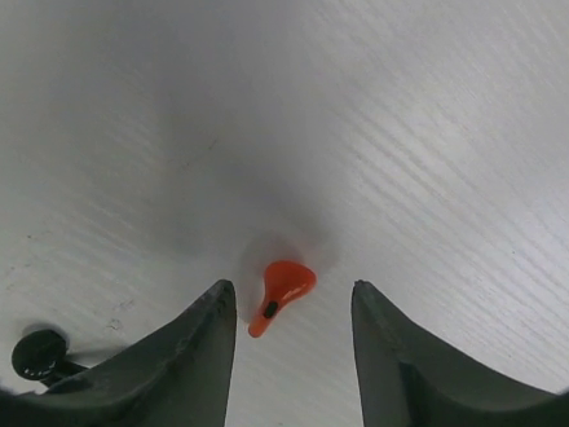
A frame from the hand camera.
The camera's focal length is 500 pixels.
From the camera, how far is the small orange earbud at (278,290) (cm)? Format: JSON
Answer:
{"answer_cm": 15.9}
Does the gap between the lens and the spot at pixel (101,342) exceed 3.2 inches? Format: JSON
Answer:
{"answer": true}
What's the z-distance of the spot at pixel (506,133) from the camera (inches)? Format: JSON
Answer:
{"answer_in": 5.9}
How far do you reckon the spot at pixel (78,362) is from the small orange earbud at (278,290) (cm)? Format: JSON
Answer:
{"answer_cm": 7.8}
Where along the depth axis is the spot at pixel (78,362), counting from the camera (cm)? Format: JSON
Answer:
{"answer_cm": 17.7}
